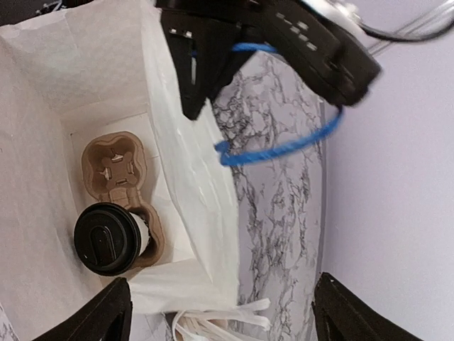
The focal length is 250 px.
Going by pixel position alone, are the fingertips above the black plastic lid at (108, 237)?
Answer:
no
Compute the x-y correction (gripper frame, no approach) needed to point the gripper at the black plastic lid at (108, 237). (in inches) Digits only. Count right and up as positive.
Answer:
[-5.0, -3.6]
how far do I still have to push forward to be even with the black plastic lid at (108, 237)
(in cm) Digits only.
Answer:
12.9
